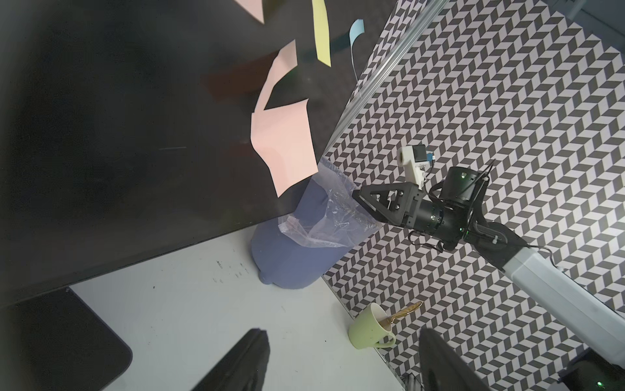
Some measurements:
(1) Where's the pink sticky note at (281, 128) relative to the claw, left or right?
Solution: It's left for the pink sticky note at (281, 128).
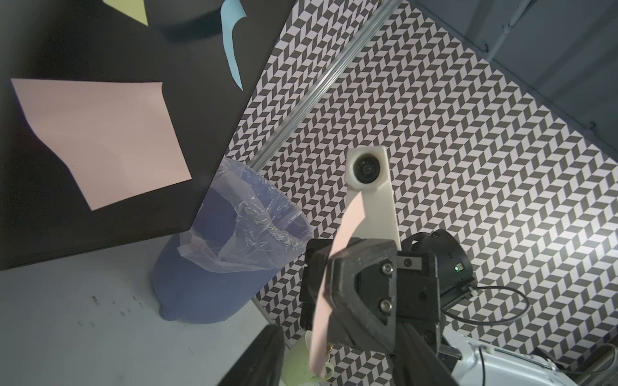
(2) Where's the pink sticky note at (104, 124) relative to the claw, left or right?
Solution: It's left for the pink sticky note at (104, 124).
